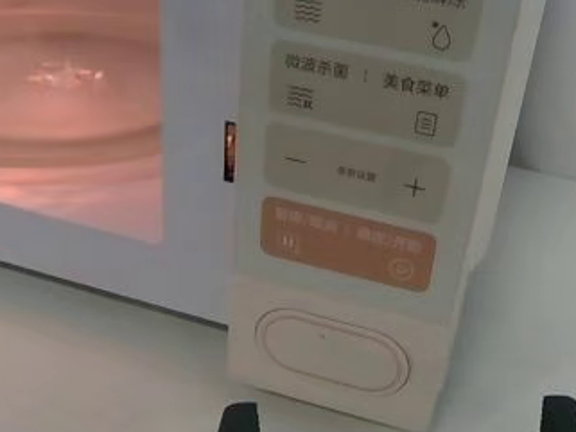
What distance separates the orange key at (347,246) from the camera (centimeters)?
Depth: 23.4 cm.
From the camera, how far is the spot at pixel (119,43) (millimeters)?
It's about 511 mm away.
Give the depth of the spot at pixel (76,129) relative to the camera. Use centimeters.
About 38.0 cm from the camera.
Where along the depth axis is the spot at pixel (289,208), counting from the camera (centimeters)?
About 23.5 cm.
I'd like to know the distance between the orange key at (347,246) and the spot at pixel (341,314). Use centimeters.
2.8 cm
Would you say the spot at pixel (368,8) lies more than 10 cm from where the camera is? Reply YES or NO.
YES.
